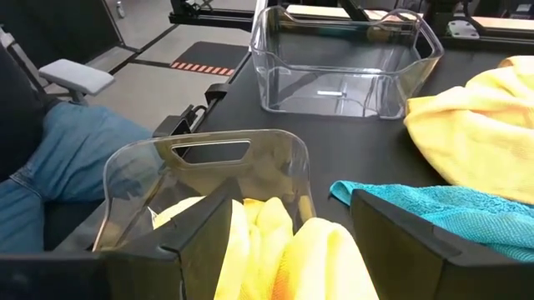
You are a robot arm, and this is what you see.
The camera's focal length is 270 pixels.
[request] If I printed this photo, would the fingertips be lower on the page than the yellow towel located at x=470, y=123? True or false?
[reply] True.
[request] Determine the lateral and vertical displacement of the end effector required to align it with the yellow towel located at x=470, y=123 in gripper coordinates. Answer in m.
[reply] Move the gripper 0.218 m to the right and 0.021 m down.
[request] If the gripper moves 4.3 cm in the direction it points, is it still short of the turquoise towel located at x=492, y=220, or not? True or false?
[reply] true
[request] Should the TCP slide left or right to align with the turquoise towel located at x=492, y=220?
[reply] Hmm, right.
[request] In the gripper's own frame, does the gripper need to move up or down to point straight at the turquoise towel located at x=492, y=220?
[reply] It's down in the gripper's frame.
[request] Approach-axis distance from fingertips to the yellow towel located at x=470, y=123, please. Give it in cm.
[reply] Something like 20.0 cm.
